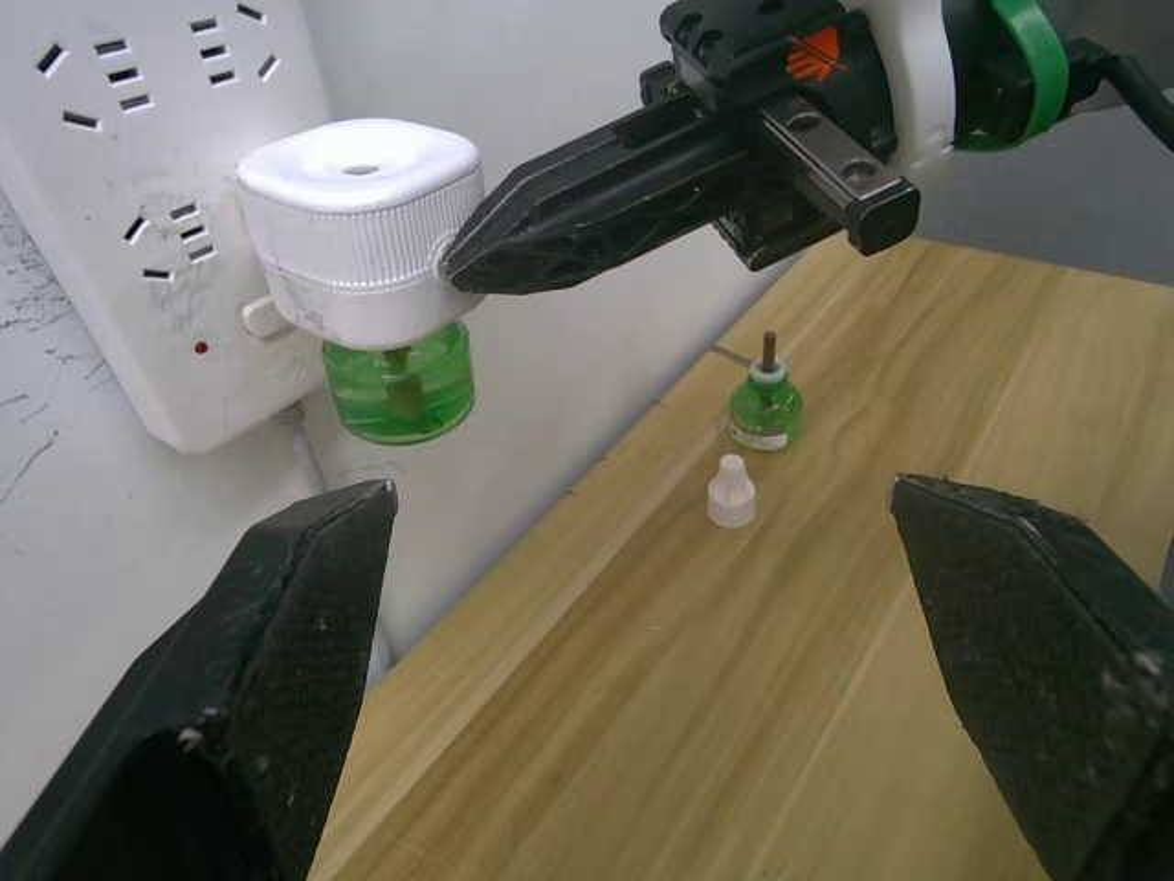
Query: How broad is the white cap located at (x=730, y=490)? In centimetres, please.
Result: approx. 2.5 cm
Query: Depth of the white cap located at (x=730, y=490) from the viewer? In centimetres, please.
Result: approx. 39.6 cm
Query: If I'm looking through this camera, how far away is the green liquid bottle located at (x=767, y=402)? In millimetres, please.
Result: approx. 427 mm
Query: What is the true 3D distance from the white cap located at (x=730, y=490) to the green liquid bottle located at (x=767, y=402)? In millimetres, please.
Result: approx. 65 mm
